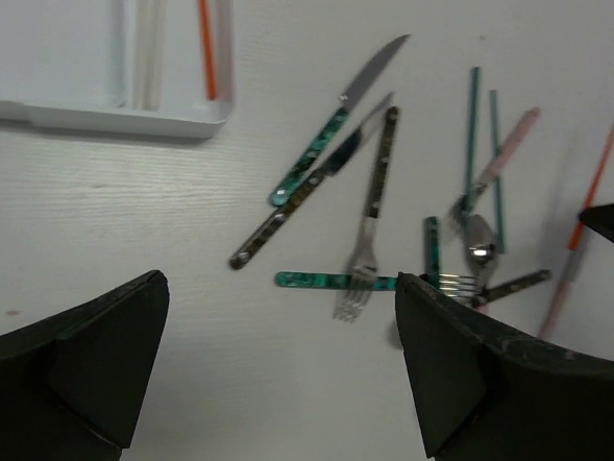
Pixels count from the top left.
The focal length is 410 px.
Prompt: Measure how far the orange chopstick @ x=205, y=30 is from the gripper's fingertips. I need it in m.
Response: Estimated at 0.269 m.

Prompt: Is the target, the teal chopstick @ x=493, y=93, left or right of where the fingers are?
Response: For the teal chopstick @ x=493, y=93, it's right.

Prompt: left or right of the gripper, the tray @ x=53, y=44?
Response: Easy: left.

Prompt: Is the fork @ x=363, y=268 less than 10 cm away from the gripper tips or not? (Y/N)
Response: N

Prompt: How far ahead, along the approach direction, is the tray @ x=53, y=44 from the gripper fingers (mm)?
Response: Estimated 204 mm.

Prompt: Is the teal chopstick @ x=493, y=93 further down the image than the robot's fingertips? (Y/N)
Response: N.

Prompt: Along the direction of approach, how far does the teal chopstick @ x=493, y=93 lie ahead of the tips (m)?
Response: It's 0.342 m.

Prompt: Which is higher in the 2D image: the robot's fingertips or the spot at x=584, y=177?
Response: The spot at x=584, y=177 is higher in the 2D image.

